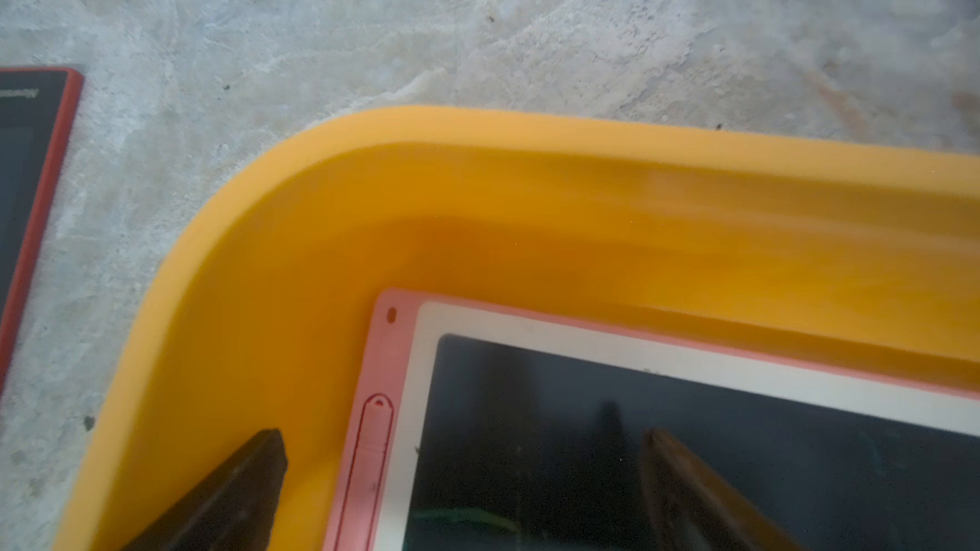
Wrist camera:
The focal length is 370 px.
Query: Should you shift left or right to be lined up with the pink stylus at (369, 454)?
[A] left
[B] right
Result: [A] left
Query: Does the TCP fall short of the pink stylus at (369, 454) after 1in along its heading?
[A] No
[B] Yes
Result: [A] No
